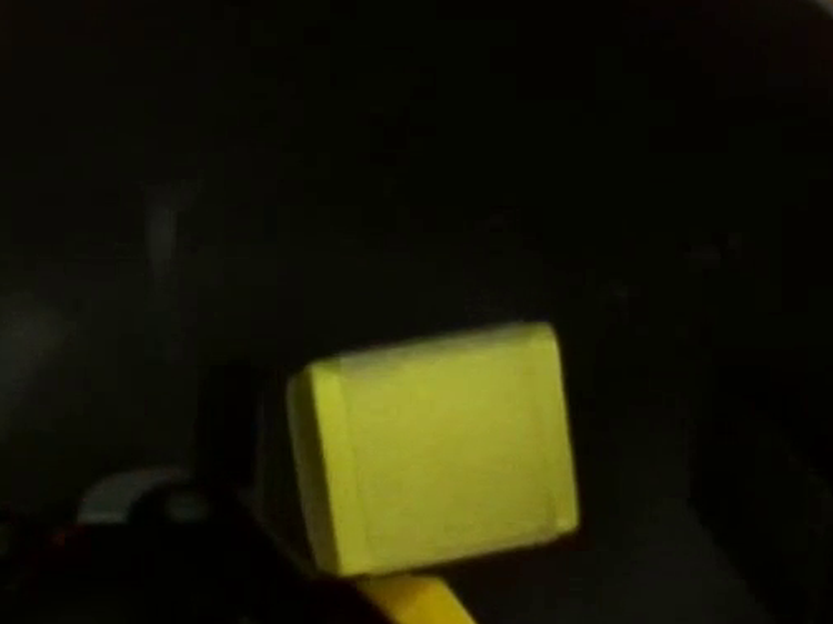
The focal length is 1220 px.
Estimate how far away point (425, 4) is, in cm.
15.2
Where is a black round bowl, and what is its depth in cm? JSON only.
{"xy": [344, 60], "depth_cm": 16.4}
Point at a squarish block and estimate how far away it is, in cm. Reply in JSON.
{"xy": [442, 452], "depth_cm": 16.3}
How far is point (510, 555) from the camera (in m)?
0.197
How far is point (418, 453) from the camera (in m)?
0.163
